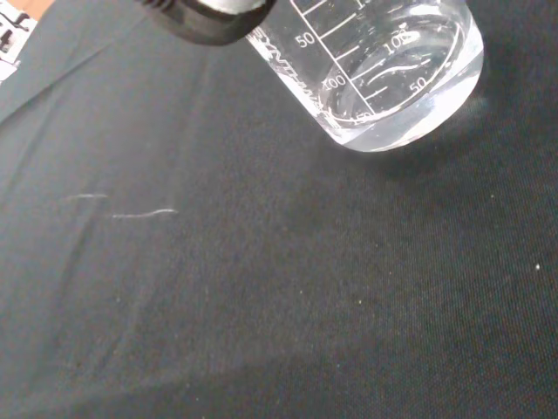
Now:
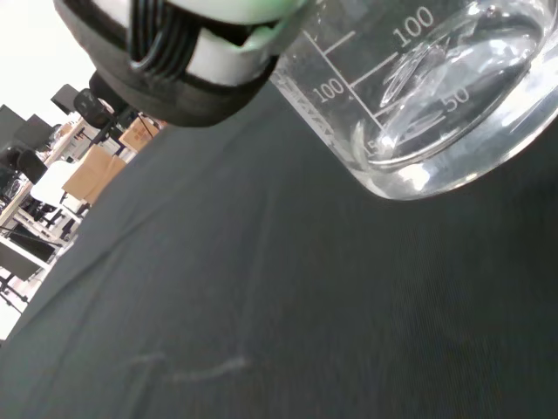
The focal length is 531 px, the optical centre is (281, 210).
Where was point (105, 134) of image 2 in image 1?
out of view
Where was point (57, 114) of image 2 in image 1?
out of view
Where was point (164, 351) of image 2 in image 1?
[105, 192]
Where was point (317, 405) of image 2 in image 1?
[221, 248]
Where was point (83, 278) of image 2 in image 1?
[27, 110]
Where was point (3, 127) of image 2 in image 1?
out of view
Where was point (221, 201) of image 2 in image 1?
[164, 57]
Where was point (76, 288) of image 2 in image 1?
[20, 119]
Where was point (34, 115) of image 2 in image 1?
out of view
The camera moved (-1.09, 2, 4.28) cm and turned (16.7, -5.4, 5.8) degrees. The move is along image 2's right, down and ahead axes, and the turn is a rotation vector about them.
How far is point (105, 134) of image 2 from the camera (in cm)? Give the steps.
Match in image 1: out of view, so can't triangulate
Depth by eye ~ 595.4 cm
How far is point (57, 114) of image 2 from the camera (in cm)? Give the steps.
Match in image 1: out of view, so can't triangulate
Depth by eye ~ 610.1 cm
